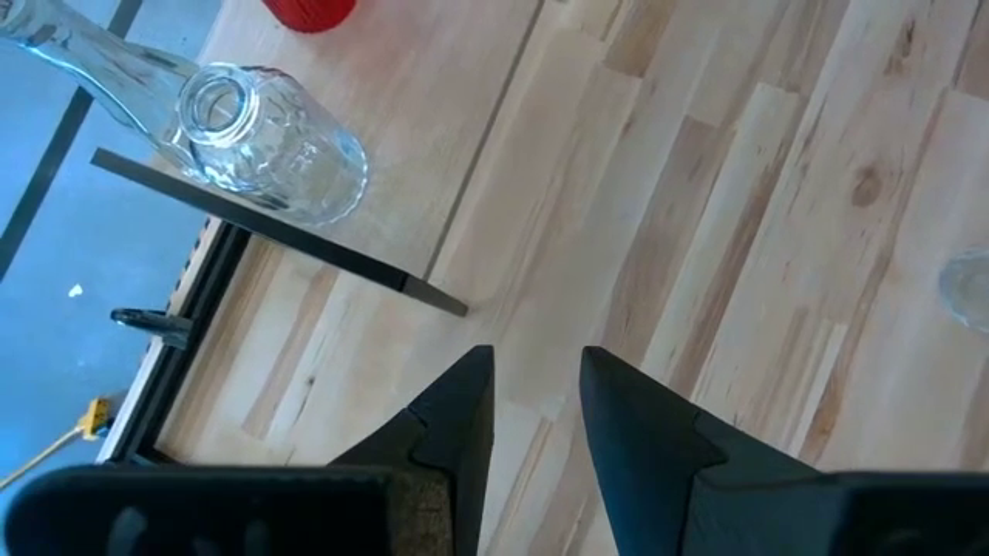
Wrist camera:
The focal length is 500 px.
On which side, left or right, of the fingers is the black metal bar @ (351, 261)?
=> left
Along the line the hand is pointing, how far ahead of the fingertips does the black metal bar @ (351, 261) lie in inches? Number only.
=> 5.7
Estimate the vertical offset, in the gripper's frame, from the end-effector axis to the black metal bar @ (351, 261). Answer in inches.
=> down 0.8
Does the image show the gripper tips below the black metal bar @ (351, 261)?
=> yes
